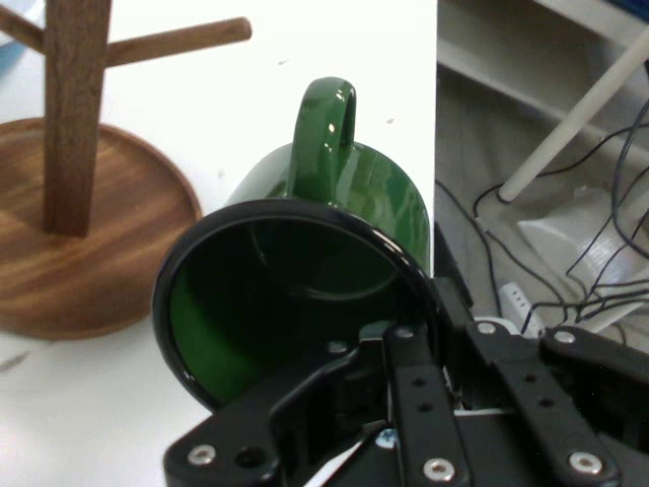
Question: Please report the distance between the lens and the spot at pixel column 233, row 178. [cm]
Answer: 44.8 centimetres.

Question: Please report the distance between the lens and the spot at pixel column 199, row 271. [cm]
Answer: 21.0 centimetres.

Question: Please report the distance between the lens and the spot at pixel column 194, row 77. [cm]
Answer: 48.9 centimetres.

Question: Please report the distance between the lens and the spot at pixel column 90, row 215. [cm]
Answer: 37.4 centimetres.

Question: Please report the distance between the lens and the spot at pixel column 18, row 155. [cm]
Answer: 37.3 centimetres.

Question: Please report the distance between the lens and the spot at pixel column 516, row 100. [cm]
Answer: 173.2 centimetres.

